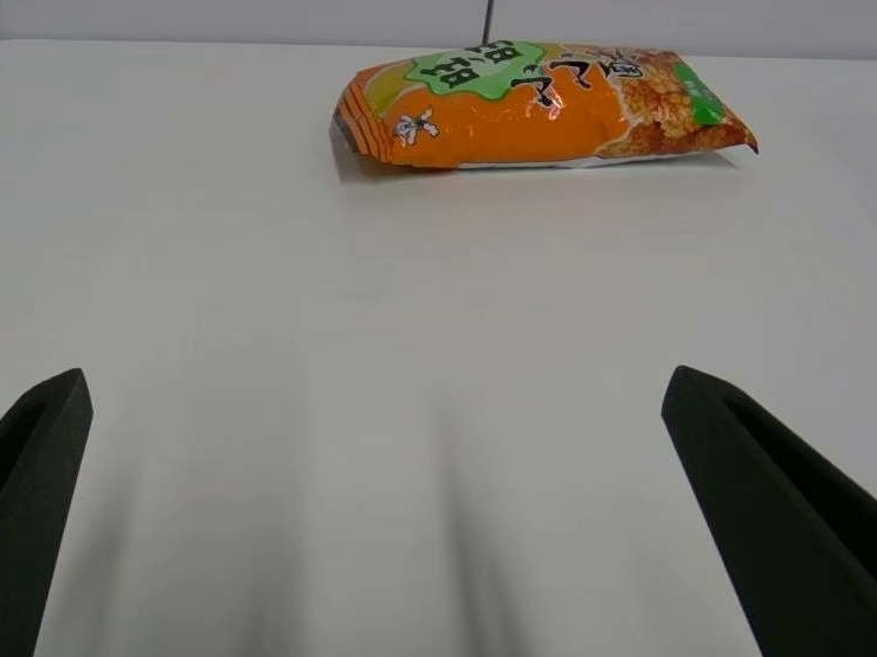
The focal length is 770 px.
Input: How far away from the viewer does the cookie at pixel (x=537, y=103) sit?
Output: 39.4 centimeters
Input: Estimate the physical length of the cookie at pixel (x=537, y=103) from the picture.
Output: 20.7 centimeters
